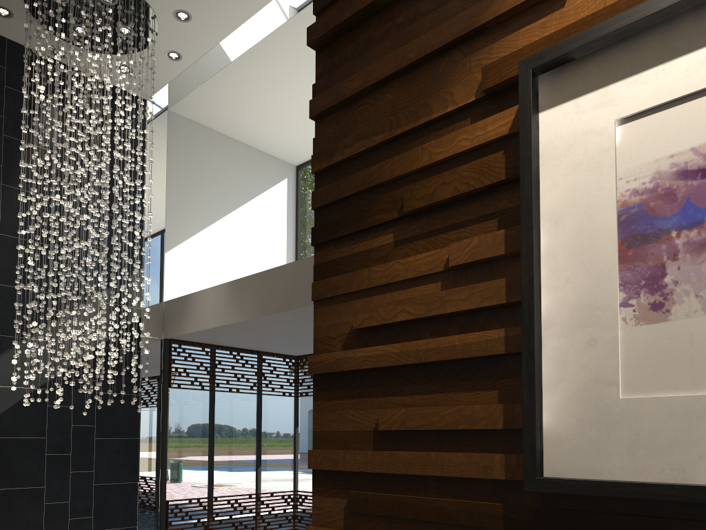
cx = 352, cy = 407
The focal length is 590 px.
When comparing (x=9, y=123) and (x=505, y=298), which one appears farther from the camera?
(x=9, y=123)

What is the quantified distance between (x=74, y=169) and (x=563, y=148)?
7.54m

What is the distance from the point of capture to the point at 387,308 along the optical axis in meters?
1.30

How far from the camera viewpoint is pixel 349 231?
1.41 m

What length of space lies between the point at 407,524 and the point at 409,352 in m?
0.36

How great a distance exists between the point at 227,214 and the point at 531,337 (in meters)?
8.45

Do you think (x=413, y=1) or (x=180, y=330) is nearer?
(x=413, y=1)

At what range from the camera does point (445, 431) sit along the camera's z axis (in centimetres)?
121

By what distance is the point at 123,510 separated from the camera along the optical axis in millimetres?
7424

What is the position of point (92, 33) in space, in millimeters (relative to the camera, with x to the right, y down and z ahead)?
(-2869, -4124, 6554)

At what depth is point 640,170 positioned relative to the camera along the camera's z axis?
940 mm

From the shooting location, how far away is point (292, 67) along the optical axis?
23.4 feet

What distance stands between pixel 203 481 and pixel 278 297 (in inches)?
127

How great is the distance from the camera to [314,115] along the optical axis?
4.92ft

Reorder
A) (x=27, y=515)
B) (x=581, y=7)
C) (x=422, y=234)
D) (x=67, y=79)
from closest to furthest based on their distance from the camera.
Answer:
(x=581, y=7) → (x=422, y=234) → (x=27, y=515) → (x=67, y=79)

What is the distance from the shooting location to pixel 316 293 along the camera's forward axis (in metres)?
1.49

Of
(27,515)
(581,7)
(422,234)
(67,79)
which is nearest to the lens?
(581,7)

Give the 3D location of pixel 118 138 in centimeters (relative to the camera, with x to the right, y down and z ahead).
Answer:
(-248, -285, 629)

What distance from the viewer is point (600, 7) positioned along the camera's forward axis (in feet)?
3.35

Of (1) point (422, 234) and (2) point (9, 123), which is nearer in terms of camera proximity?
(1) point (422, 234)

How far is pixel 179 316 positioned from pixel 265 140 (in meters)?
3.23

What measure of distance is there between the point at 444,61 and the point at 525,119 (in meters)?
0.32

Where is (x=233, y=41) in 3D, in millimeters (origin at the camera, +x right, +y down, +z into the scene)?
(-1347, -4119, 6693)
